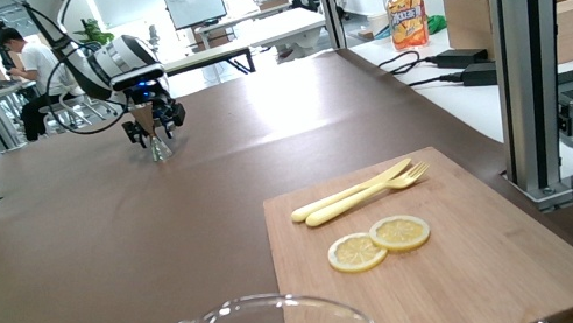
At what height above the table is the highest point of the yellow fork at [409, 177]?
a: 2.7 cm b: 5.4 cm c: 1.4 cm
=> a
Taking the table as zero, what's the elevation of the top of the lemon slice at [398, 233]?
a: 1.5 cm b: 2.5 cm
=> b
